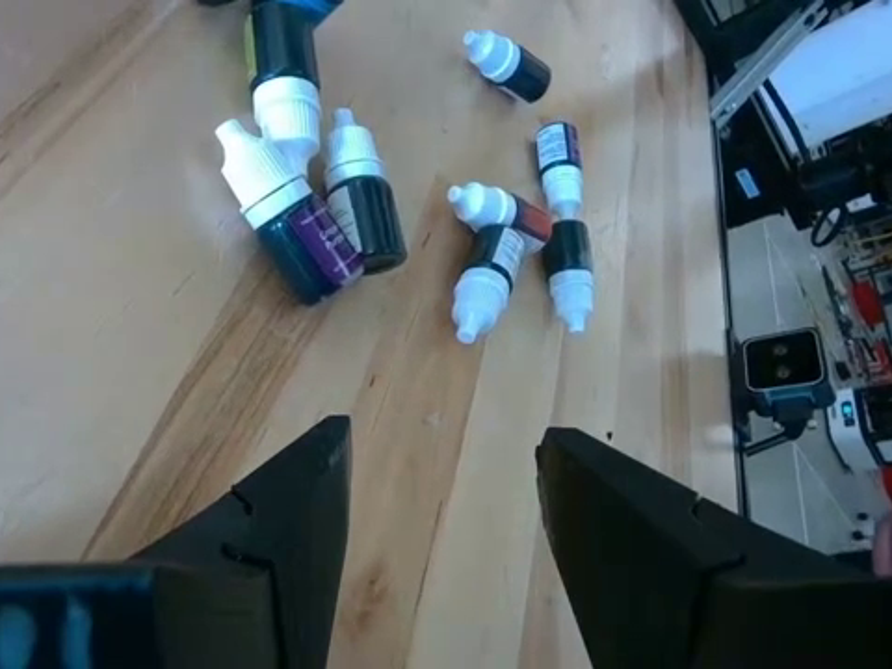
If the small dark food coloring bottle @ 508,64 were picked up and set down at the white cap @ 285,95, it would have traveled across the image to the left.
Distance to the camera of the white cap @ 285,95, compared with the small dark food coloring bottle @ 508,64: closer.
